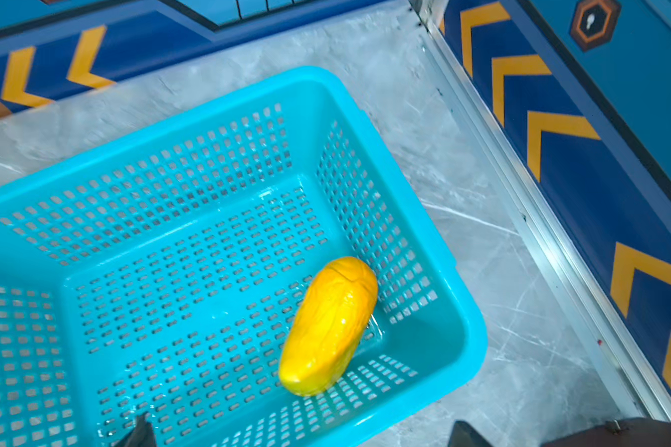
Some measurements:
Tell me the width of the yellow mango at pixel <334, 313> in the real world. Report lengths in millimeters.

55 mm

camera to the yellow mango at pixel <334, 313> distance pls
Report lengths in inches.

10.7 in

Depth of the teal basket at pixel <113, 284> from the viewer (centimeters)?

34.2 cm

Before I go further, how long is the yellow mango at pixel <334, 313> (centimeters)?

11.4 cm

